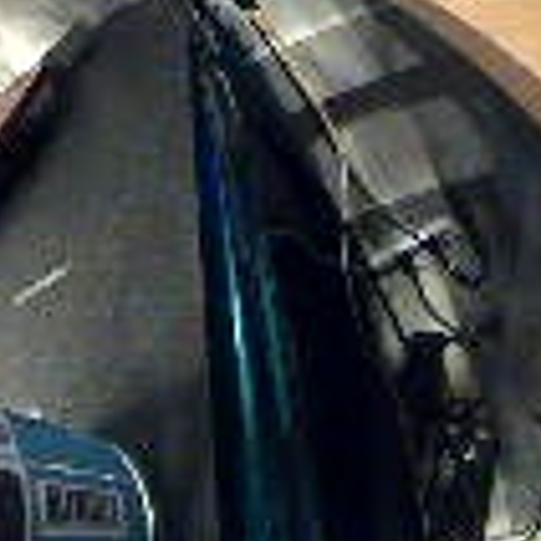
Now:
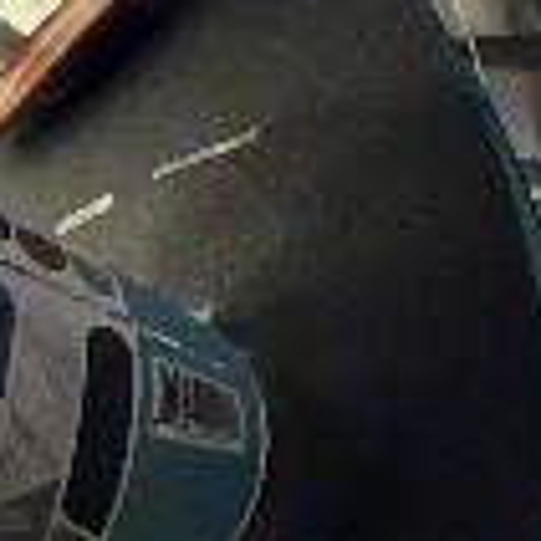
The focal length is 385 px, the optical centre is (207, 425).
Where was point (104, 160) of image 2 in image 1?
[12, 274]
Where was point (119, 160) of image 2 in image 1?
[14, 284]
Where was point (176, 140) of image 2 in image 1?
[49, 265]
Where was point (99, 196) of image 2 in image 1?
[1, 318]
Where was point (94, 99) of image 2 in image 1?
[0, 222]
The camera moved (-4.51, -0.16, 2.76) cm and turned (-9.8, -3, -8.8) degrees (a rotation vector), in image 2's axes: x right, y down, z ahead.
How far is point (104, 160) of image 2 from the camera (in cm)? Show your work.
In image 1: (12, 274)
Lens distortion: too large to triangulate
Estimated depth ~ 18.0 cm
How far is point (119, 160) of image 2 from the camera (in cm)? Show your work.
In image 1: (14, 284)
Lens distortion: too large to triangulate
Estimated depth ~ 17.1 cm
